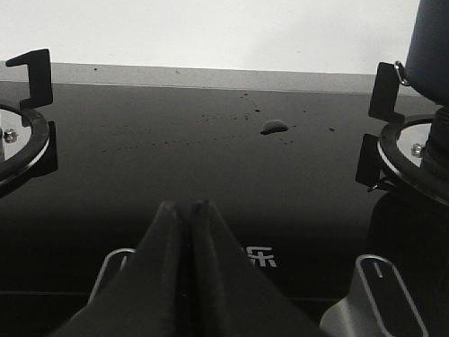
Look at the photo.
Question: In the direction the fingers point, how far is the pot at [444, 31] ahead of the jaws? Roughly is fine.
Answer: about 18cm

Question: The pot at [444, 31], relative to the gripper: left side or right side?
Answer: right

